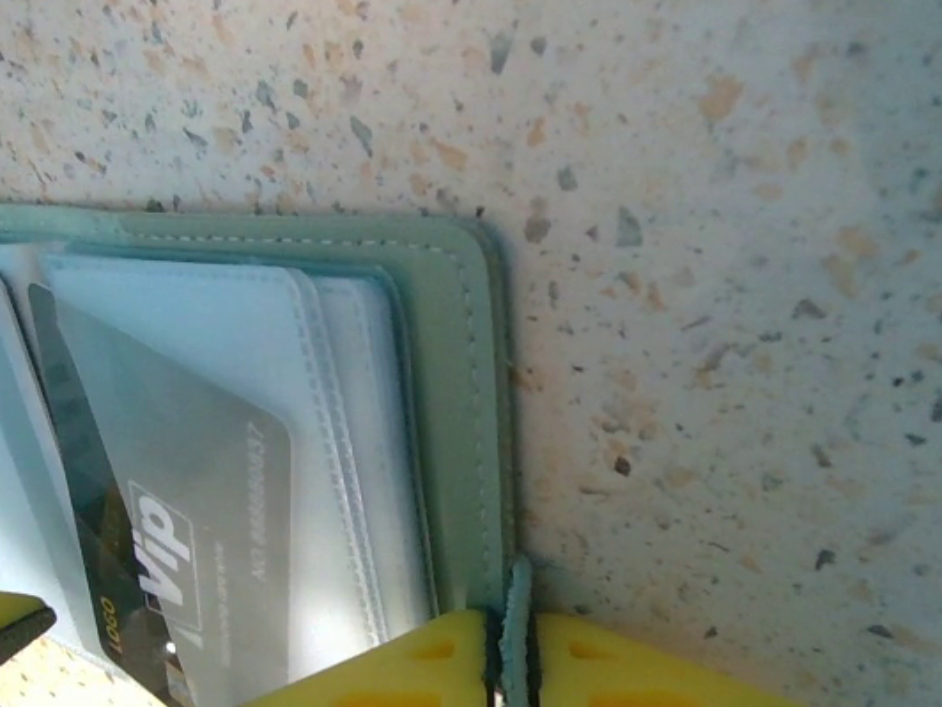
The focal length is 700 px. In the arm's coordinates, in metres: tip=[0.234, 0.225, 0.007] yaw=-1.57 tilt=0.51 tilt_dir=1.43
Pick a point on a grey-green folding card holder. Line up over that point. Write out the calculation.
Grey-green folding card holder: at (440, 264)
Where the gripper would land: (521, 639)
Offset right in the picture ≈ -0.007 m
Offset up in the picture ≈ 0.052 m
Picture right, in the arm's axes = (cos(yaw), sin(yaw)) = (cos(-1.57), sin(-1.57)) = (0.001, -1.000)
Picture up, in the arm's axes = (-sin(yaw), cos(yaw)) = (1.000, 0.001)
Move = offset right * picture right + offset up * picture up = -0.007 * (0.001, -1.000) + 0.052 * (1.000, 0.001) = (0.052, 0.007) m
Target = tip + move = (0.234, 0.225) + (0.052, 0.007) = (0.286, 0.232) m
Distance to move = sqrt(0.052^2 + 0.007^2) = 0.052 m
Lined up already (within 0.02 m)? 0.052 >= 0.02, so no
